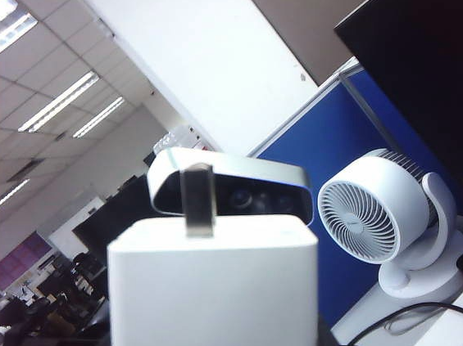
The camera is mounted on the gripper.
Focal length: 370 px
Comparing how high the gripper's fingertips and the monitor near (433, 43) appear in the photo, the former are lower.
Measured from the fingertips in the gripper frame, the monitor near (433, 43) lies 172 mm right, 3 mm up and 320 mm forward.
